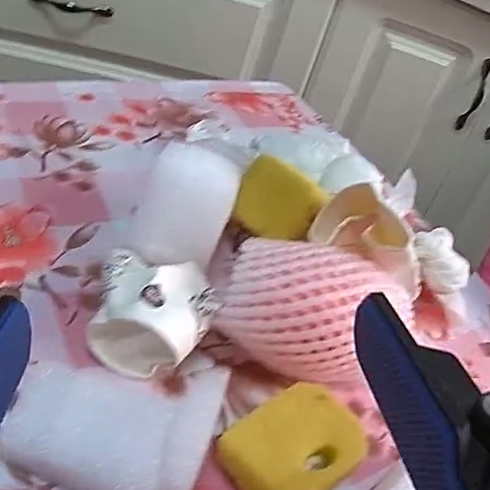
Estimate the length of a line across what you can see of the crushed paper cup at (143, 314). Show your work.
Actual size ≈ 5.4 cm
Edges: (102, 302), (205, 332)
Size in the image = √((205 − 102)² + (332 − 302)²) = 107 px
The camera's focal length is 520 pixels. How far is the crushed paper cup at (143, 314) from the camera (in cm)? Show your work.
Distance from the camera = focal length × actual size / size in the image = 520 × 5.4 / 107 = 26.2 cm
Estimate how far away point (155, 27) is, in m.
0.741
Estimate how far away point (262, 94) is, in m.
0.591
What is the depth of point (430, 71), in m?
0.732
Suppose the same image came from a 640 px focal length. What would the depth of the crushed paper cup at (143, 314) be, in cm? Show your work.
Distance from the camera = focal length × actual size / size in the image = 640 × 5.4 / 107 = 32.3 cm
